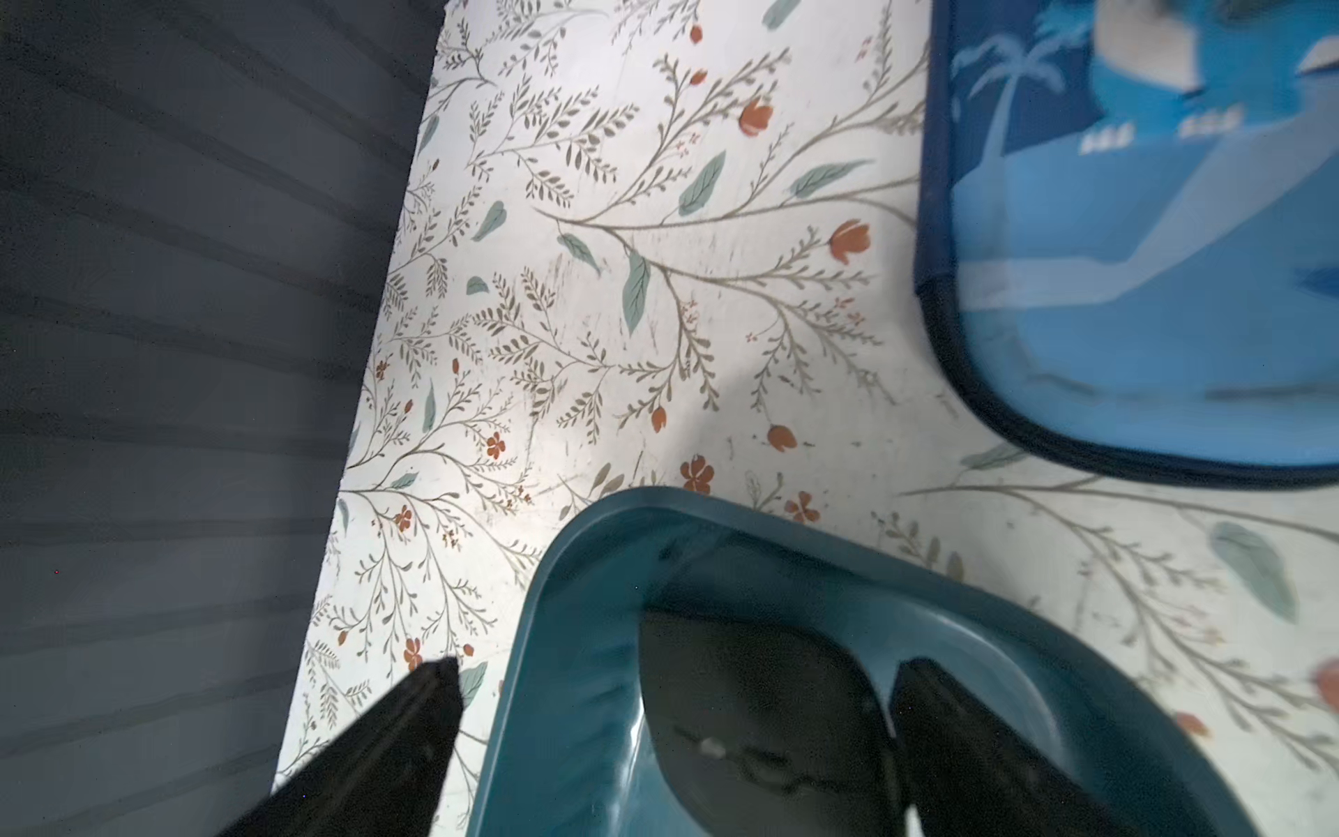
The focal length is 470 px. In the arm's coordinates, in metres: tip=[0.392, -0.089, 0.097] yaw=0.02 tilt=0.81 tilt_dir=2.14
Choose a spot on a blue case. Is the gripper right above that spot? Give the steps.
Blue case: pixel (1159, 289)
Spot straight below the gripper: (785, 609)
Offset right in the picture ≈ 0.100 m
Offset up in the picture ≈ 0.079 m
Picture right, in the arm's axes = (cos(yaw), sin(yaw)) = (cos(0.02), sin(0.02)) = (1.000, 0.020)
Picture up, in the arm's axes = (-sin(yaw), cos(yaw)) = (-0.020, 1.000)
Move = offset right · picture right + offset up · picture up = 0.100 · (1.000, 0.020) + 0.079 · (-0.020, 1.000) = (0.098, 0.081) m
Target = tip + move = (0.392, -0.089) + (0.098, 0.081) = (0.490, -0.008) m
Length of the move = √(0.098² + 0.081²) = 0.127 m
Lined up (within 0.02 m)? 0.127 ≥ 0.02, so no
